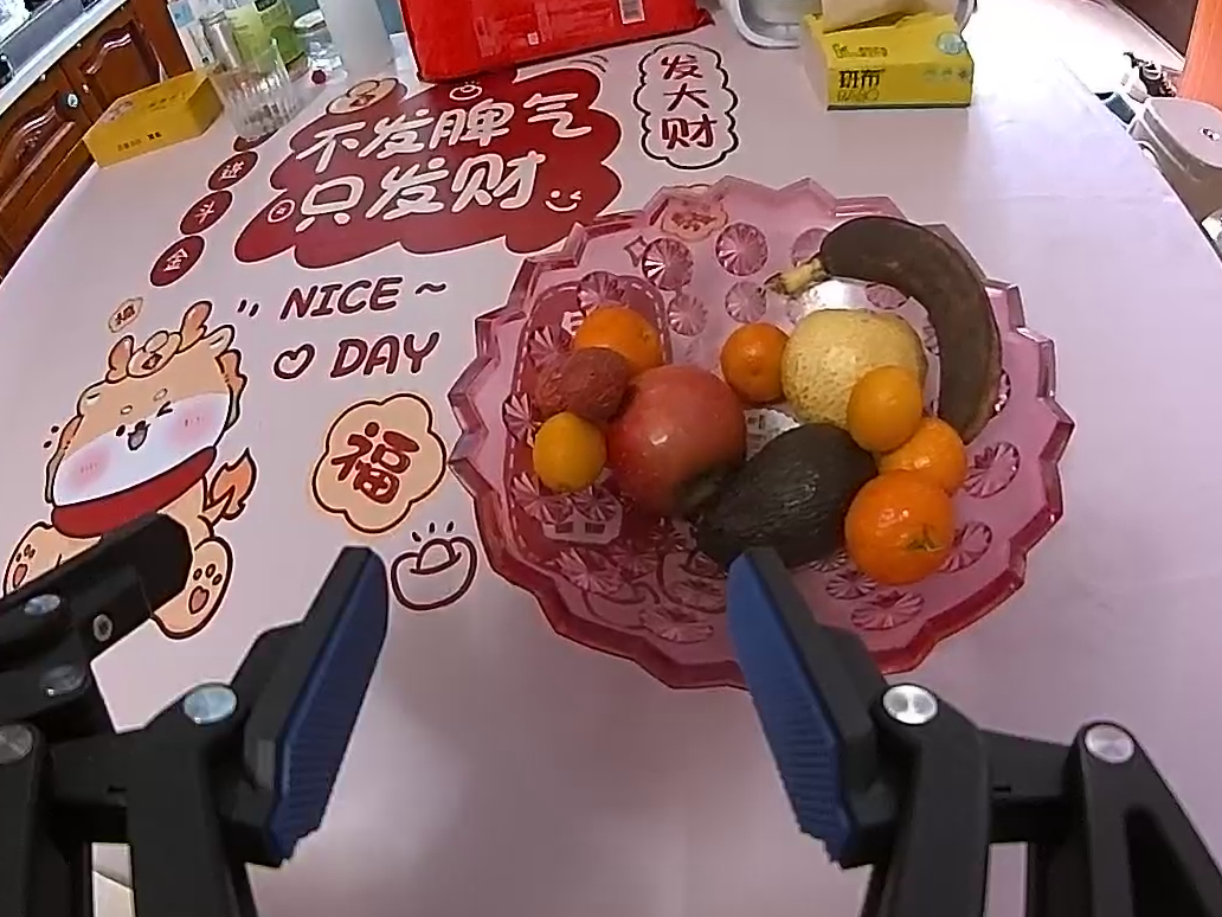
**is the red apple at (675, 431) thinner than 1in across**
No

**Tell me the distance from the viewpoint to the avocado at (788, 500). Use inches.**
About 11.0in

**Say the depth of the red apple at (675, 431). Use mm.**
About 300mm

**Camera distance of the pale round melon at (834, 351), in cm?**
About 29.6cm

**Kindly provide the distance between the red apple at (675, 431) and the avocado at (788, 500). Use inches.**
About 2.2in

